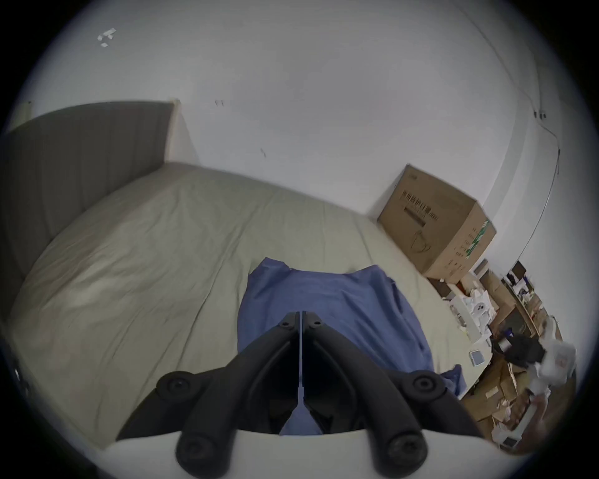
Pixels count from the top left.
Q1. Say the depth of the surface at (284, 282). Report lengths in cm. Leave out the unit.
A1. 41.8

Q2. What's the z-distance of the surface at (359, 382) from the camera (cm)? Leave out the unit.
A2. 4.7

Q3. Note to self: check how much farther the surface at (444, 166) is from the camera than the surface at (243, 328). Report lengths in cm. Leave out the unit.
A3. 74.1

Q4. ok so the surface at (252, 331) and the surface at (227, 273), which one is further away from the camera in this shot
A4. surface at (227, 273)

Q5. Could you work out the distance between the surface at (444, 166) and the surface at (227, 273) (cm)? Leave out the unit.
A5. 161.0

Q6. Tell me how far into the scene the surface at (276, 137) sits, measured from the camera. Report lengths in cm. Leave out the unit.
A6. 86.8

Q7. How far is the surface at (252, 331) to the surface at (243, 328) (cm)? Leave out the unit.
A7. 1.7

